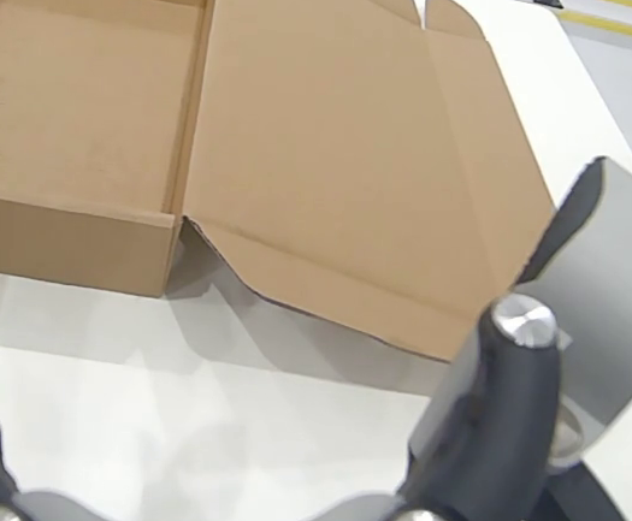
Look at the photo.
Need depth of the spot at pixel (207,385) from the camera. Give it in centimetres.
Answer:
29.1 cm.
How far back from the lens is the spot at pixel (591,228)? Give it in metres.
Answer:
0.096 m.
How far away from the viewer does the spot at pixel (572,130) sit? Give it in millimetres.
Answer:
506 mm.
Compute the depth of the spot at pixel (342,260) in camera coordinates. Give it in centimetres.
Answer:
30.2 cm.
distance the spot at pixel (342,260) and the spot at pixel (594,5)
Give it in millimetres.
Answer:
2712 mm.
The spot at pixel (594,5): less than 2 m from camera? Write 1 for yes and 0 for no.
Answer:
0
